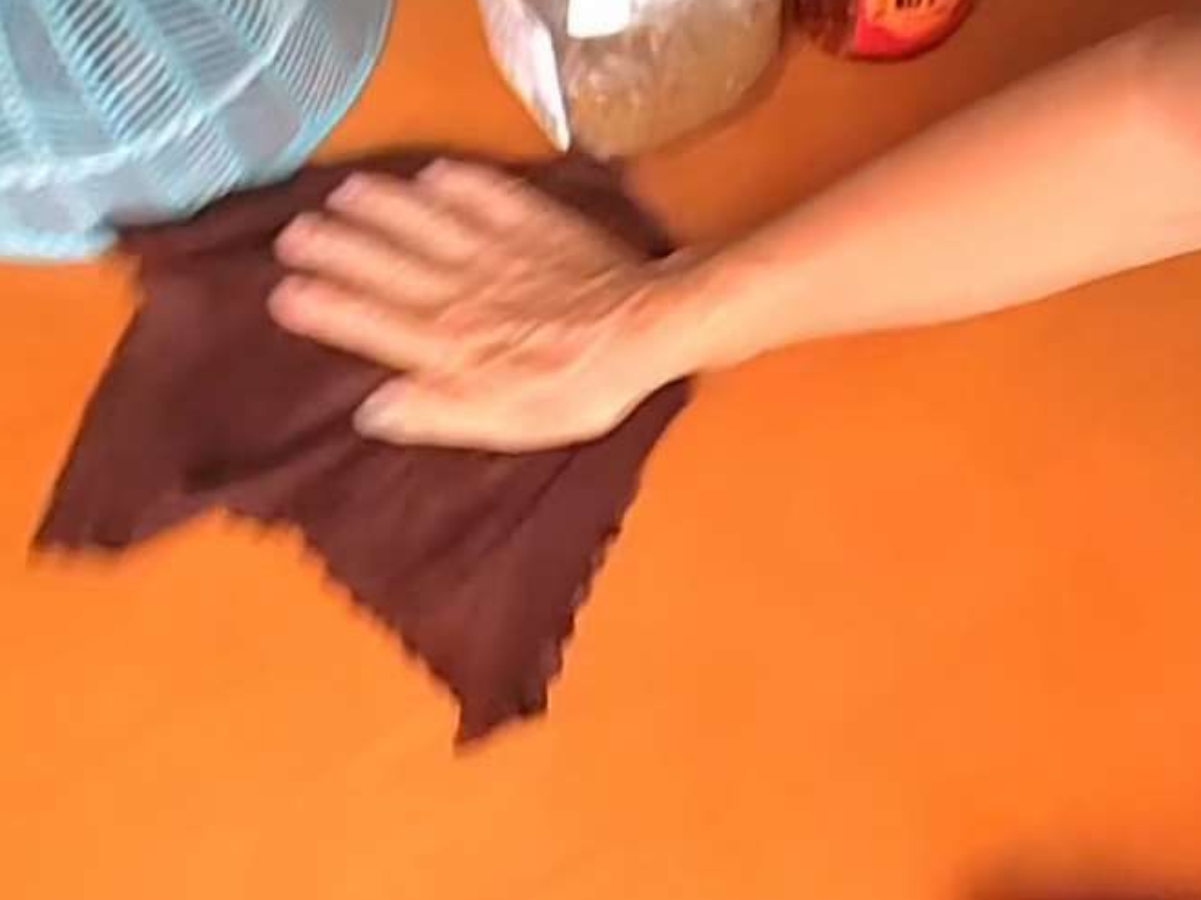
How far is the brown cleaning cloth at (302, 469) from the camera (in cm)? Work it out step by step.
Endpoints: (118, 249), (640, 487)
Physical size ≈ 21.6 cm
Size in the image = √((640 − 118)² + (487 − 249)²) = 574 px
Focal length ≈ 1280 px
Distance = focal length × physical size ÷ size in the image = 1280 × 21.6 ÷ 574 = 48.2 cm
